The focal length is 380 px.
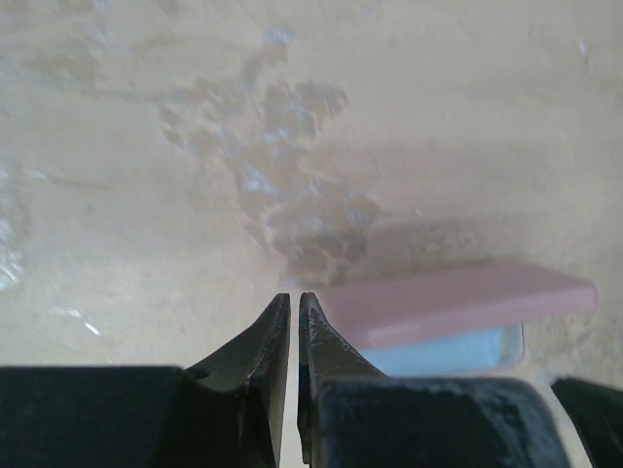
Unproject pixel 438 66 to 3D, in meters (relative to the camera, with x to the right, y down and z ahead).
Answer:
(0.093, -0.130, 0.287)

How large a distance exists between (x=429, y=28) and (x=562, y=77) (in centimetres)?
12.5

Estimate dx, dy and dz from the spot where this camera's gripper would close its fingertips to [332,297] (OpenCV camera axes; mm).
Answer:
(18, 14, 97)

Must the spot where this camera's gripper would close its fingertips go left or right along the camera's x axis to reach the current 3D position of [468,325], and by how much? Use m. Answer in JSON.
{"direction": "right", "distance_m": 0.083}

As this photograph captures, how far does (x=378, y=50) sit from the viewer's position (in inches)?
10.86

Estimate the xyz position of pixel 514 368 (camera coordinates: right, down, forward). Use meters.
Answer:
(0.161, 0.106, 0.306)

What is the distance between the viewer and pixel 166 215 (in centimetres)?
24.4

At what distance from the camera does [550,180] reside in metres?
0.31

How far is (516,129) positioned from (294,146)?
18.3 cm

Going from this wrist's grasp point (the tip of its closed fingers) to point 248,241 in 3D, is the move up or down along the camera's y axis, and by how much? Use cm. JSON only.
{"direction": "up", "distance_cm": 2.2}

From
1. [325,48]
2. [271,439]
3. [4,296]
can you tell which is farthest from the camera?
[325,48]

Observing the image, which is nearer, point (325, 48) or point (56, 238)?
point (56, 238)

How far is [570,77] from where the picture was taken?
31.6 centimetres

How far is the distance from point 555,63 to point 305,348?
1.132ft

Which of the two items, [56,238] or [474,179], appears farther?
[474,179]

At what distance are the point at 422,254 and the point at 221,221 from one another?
0.15m

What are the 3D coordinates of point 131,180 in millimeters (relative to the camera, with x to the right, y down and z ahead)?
(-117, -36, 239)

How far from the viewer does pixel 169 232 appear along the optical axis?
0.24m

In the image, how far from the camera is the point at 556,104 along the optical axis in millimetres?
312

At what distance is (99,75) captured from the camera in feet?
0.77

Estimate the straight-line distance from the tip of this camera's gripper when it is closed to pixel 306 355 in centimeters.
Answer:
6.3

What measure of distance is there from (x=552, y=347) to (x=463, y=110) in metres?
0.21

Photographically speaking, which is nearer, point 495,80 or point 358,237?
point 358,237

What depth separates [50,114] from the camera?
0.23 metres

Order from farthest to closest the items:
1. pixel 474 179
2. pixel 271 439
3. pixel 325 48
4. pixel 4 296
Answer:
1. pixel 474 179
2. pixel 325 48
3. pixel 4 296
4. pixel 271 439

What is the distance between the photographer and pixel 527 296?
0.20 metres

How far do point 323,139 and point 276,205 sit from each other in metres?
0.06
